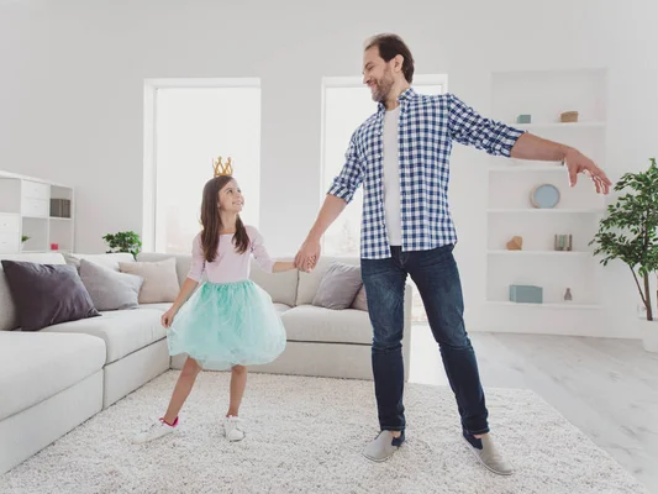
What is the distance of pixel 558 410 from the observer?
101 inches

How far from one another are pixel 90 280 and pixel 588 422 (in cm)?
292

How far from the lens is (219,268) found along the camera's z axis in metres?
2.11

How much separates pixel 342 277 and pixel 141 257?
1672 mm

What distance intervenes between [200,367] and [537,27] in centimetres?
471

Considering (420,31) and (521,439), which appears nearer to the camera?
(521,439)

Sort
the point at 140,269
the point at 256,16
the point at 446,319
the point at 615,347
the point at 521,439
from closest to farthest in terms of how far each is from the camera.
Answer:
the point at 446,319
the point at 521,439
the point at 140,269
the point at 615,347
the point at 256,16

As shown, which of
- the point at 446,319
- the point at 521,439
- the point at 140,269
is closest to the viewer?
the point at 446,319

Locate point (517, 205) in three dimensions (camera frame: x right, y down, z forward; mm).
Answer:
(1975, -433, 5023)

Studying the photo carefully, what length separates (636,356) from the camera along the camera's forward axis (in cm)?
398

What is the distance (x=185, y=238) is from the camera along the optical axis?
5496 mm

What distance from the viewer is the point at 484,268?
488 centimetres

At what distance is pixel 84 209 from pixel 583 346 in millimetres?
5246

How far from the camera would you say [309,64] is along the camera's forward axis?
5.05 metres

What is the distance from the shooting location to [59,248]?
17.3ft

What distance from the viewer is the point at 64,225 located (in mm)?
5313

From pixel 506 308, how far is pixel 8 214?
501 cm

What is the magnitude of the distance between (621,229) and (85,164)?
5601 mm

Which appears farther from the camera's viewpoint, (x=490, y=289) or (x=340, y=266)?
(x=490, y=289)

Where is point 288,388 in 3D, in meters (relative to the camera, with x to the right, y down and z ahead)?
(-0.24, 0.82, 2.78)

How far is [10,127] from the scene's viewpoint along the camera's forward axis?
17.3ft

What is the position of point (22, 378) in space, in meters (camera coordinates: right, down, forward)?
(-1.09, 0.47, 1.68)

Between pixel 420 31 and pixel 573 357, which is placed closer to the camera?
pixel 573 357
